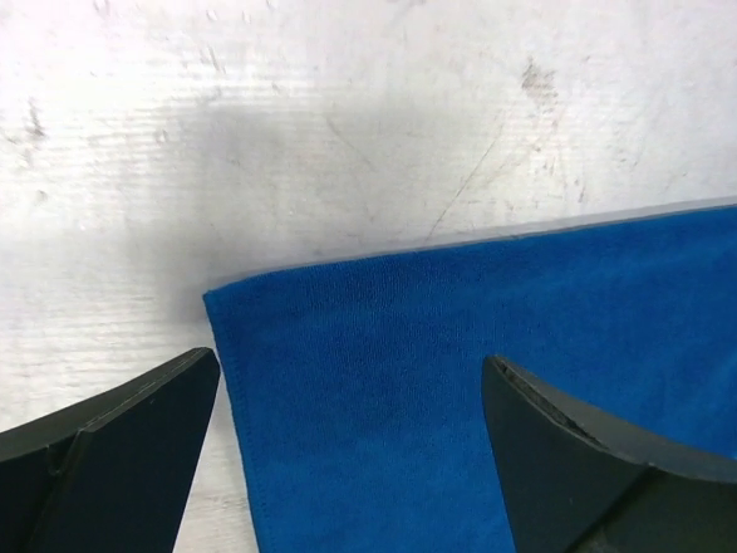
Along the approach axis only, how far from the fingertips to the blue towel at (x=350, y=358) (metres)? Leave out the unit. 0.040
